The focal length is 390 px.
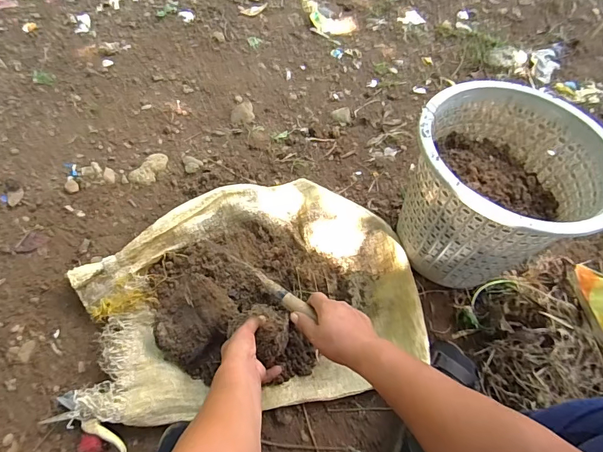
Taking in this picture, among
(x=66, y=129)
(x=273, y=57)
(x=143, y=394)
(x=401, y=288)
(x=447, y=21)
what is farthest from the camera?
(x=447, y=21)

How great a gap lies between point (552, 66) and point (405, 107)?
52.0 cm

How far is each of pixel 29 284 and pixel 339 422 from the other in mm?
647

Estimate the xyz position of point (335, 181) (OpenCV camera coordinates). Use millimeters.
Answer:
(76, -102, 908)

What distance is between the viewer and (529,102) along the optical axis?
68.1cm

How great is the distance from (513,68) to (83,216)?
1209 millimetres

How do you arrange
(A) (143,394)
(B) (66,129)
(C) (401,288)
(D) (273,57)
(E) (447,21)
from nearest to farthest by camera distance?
(A) (143,394) < (C) (401,288) < (B) (66,129) < (D) (273,57) < (E) (447,21)

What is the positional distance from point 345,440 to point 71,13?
143.0 cm

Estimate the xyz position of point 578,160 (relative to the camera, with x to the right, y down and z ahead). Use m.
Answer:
(0.448, -0.107, 0.660)

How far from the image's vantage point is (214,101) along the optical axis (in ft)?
3.414

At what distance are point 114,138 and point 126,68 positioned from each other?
263 mm

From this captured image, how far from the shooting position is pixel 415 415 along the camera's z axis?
39.3cm

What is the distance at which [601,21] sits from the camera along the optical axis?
1385 millimetres

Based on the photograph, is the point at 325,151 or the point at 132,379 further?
the point at 325,151

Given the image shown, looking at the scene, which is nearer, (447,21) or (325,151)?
(325,151)

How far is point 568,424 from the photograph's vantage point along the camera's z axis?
0.381 metres

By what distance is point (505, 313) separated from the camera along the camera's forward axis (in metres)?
0.737

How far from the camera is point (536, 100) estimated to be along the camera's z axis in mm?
673

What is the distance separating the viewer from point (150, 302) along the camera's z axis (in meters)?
0.734

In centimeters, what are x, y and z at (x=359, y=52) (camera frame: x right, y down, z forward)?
(17.5, -52.7, 119.9)

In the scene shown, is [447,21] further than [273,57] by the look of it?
Yes

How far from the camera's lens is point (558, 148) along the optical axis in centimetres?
68.9

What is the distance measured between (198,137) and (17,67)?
60.2 cm
